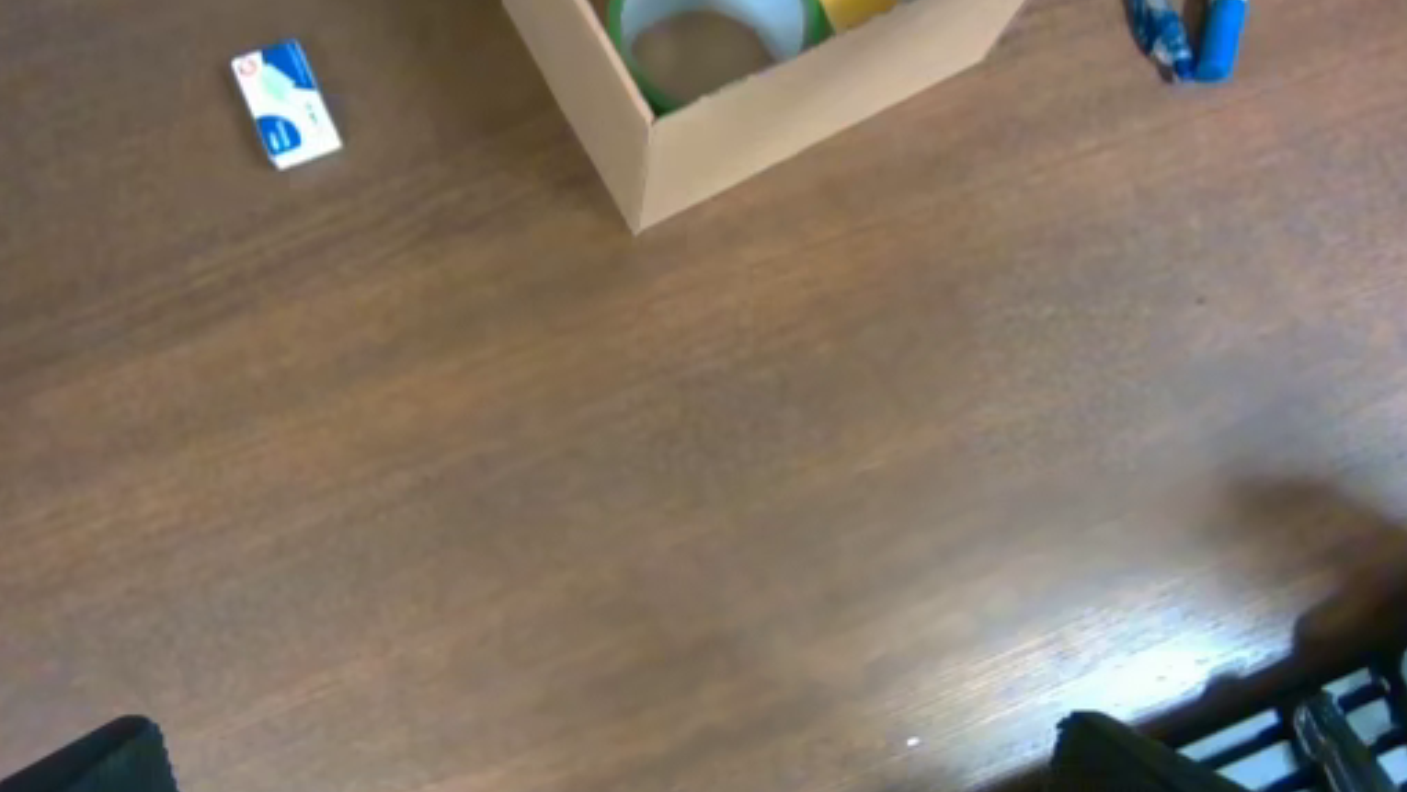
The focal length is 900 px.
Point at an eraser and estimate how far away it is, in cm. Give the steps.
Location: (299, 136)
Endpoints: (264, 50), (307, 157)
Size in the image = √((307 − 264)² + (157 − 50)²) = 115 px
True size ≈ 5.4 cm
Depth = focal length × true size ÷ size in the image = 900 × 5.4 ÷ 115 = 42.3 cm
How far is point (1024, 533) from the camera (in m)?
0.394
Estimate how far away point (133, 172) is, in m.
0.407
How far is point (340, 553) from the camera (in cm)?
38.4
